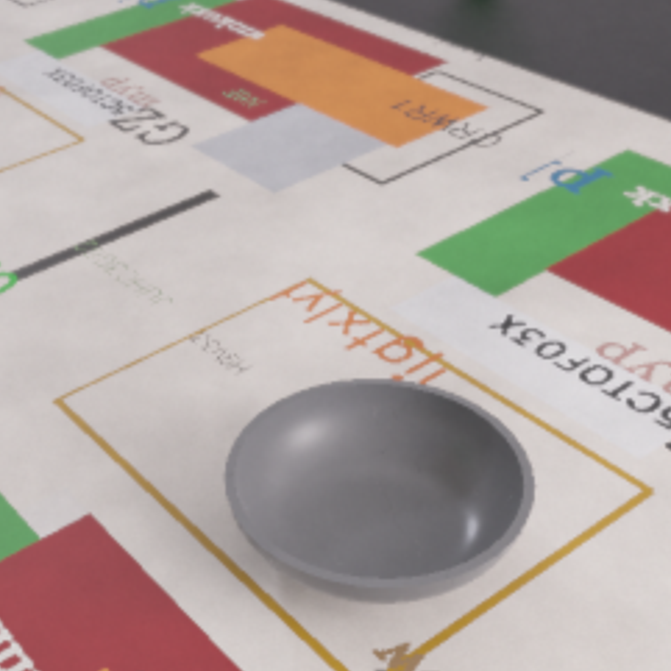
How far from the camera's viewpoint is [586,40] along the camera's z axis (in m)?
2.581

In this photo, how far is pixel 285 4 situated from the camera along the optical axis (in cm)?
67.7

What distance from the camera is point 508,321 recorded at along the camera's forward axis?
1.303 ft

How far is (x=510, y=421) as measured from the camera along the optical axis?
1.148 feet

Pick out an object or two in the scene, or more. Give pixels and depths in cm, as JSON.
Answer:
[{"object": "bowl", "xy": [380, 488], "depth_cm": 31.7}]

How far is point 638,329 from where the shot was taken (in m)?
0.393

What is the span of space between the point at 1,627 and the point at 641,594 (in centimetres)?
17.8

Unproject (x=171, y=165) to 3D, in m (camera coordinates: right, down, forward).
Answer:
(-0.079, -0.080, 0.502)

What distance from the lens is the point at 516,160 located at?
502mm

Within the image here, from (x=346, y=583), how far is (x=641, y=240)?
241 mm

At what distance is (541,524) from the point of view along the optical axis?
12.25 inches

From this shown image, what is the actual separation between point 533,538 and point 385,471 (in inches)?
1.91

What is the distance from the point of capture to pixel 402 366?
0.374m

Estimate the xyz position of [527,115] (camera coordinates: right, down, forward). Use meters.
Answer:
(0.092, -0.105, 0.541)
